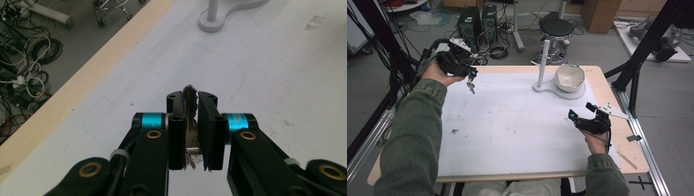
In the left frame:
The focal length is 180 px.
Q1. Which is the closer of the two, pixel (334,154) or pixel (69,117)?
A1. Pixel (334,154).

Q2. What's the camera's distance to pixel (70,136)?
A2. 0.337 m.

Q3. How far from the camera would you say pixel (267,114) is?
A3. 0.315 m.

Q4. Compute the depth of pixel (155,94) in camera coordinates.
A4. 0.352 m.

Q5. Checking: how far is pixel (254,68) from my camera right now?
A5. 0.351 m.

Q6. 0.3 m — is pixel (151,20) closer than that to the camera?
A6. No.

Q7. Please give distance of pixel (267,114) from pixel (334,154).
A7. 0.112 m.

